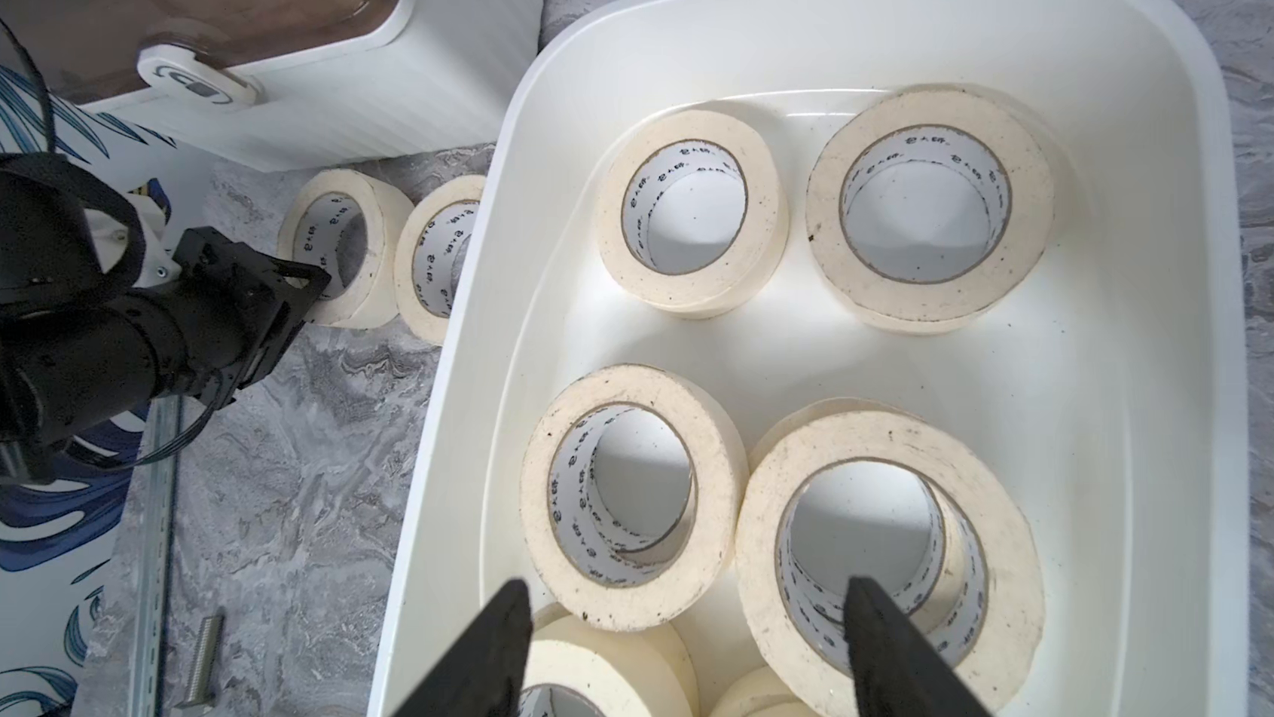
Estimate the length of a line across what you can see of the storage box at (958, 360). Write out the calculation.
True size ≈ 33.7 cm
Opposite edges: (450, 324), (1246, 381)
Apparent size = √((1246 − 450)² + (381 − 324)²) = 798 px
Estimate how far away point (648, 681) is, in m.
0.238
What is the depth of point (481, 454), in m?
0.300
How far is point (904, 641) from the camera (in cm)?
7.6
